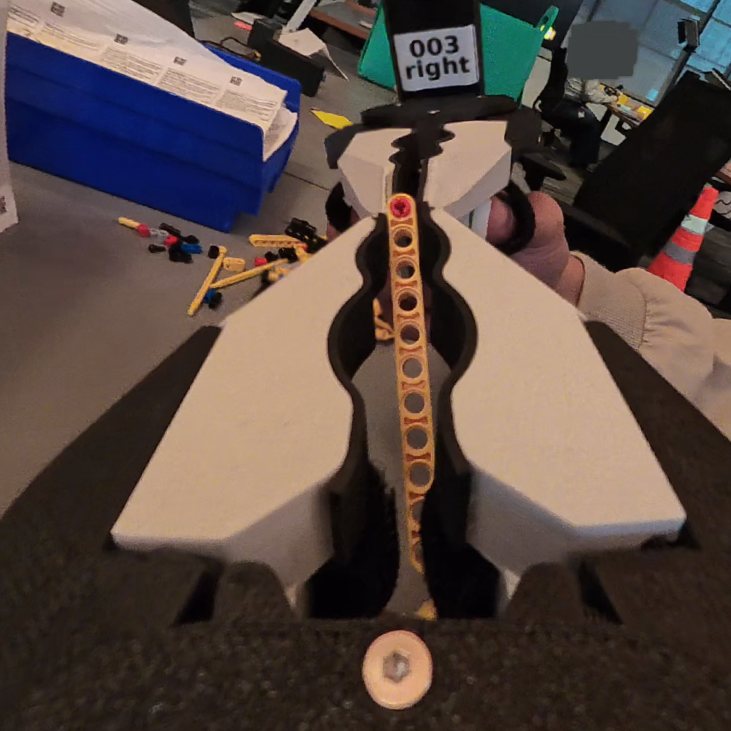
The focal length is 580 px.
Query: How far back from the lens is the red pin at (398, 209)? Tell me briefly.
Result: Approximately 5.1 inches.
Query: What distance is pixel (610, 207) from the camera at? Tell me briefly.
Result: Roughly 51.1 inches.
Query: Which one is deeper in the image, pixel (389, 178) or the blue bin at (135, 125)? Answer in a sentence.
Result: The blue bin at (135, 125) is further away.
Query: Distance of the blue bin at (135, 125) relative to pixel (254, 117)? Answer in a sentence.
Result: They're about 5.7 inches apart.
